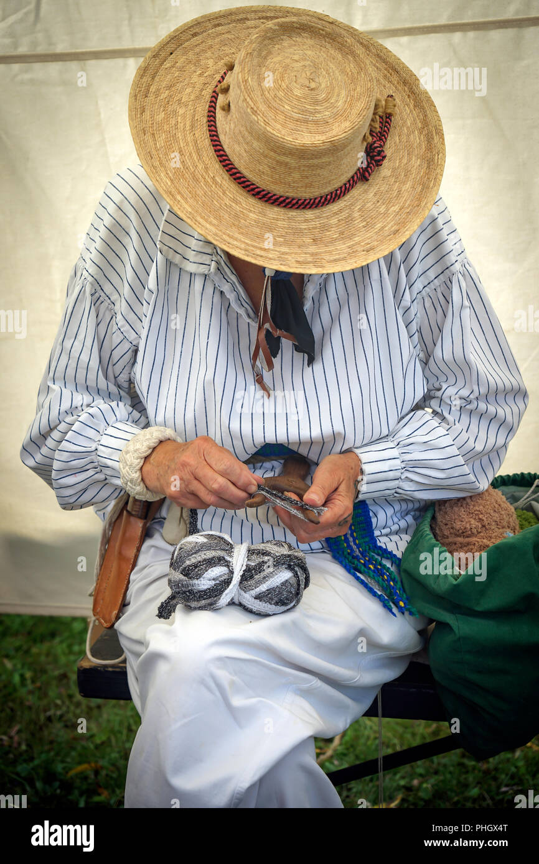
(1) Any idea how far the braided cord tassel near (370, 560) is from the leather knife sheath near (122, 558) (feet)?
Solution: 1ft
(2) At what distance from the camera does the black and white yarn ball appear (feet)?
Solution: 4ft
(3) Width of the braided cord tassel greater than 0.08ft? (yes/no)
Solution: Yes
